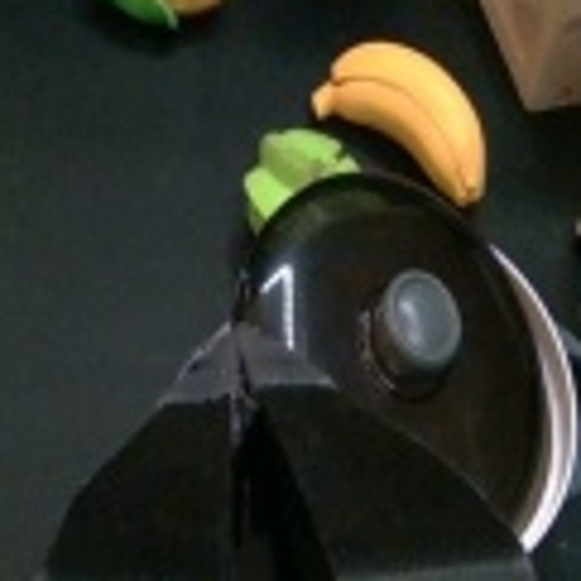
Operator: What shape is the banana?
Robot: Curved and elongated.
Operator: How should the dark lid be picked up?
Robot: Grip it by the knob on top.
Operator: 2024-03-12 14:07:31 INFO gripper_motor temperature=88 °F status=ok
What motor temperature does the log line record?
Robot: The log line records a motor temperature of 88 °F.
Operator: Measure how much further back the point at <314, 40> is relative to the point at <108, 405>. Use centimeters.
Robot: Taking the point at <108, 405> as the reference, the point at <314, 40> is farther away by 11.4 cm.
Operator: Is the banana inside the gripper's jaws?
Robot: No, it isn't.
